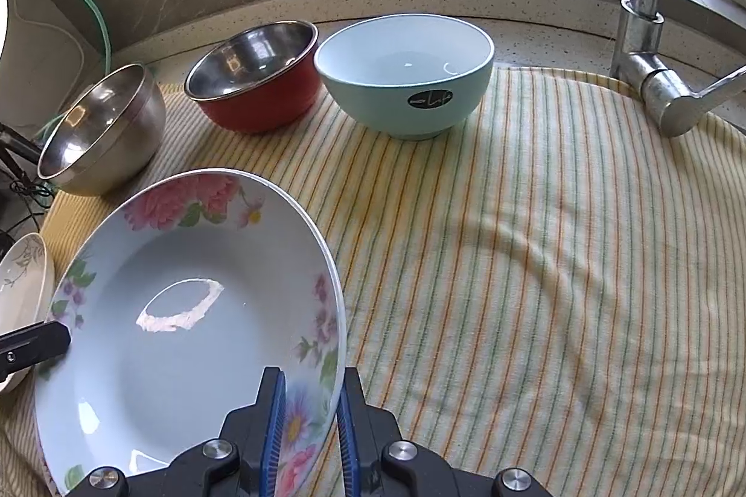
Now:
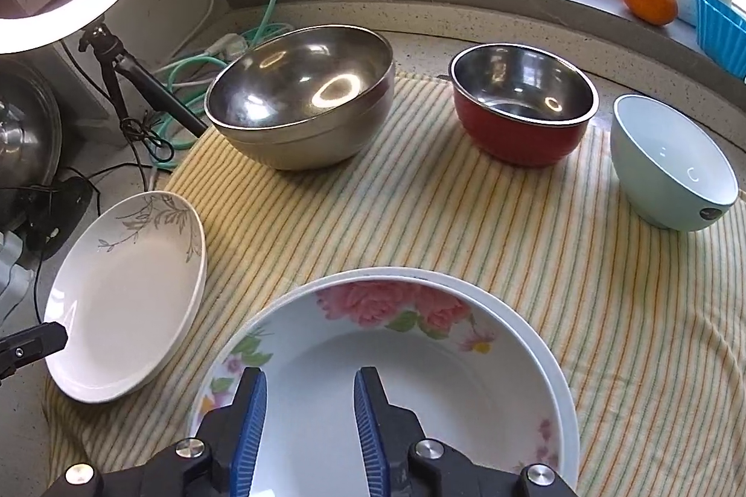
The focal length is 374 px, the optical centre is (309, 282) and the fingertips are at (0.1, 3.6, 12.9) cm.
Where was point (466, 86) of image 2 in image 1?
[199, 88]
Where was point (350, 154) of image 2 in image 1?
[141, 166]
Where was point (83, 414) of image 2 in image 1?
[5, 410]
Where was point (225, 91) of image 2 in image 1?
[53, 149]
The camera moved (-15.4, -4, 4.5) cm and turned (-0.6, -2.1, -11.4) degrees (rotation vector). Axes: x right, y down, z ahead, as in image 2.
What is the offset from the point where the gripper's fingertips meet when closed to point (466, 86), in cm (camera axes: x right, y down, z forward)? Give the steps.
Same point in image 1: (199, 88)
Lens distortion: too large to triangulate
Depth ≈ 22.9 cm
Right of the camera ≈ 11.5 cm
Down from the camera ≈ -14.4 cm
Offset = (right, down, depth) − fingertips = (11.5, -14.4, 22.9) − (0.1, 3.6, 12.9) = (11.4, -18.0, 10.0) cm
Would the fingertips close on that exact spot? no
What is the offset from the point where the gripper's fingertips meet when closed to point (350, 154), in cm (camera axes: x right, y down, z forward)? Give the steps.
Same point in image 1: (141, 166)
Lens distortion: too large to triangulate
Depth ≈ 25.4 cm
Right of the camera ≈ 2.9 cm
Down from the camera ≈ -9.2 cm
Offset = (right, down, depth) − fingertips = (2.9, -9.2, 25.4) − (0.1, 3.6, 12.9) = (2.8, -12.8, 12.5) cm
Would the fingertips close on that exact spot? no
